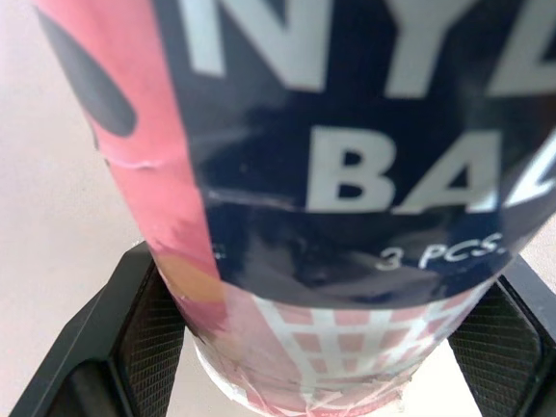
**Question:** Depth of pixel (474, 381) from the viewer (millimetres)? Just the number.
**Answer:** 73

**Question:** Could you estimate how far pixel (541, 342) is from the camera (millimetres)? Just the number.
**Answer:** 56

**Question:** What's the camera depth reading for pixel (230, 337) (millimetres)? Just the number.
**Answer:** 62

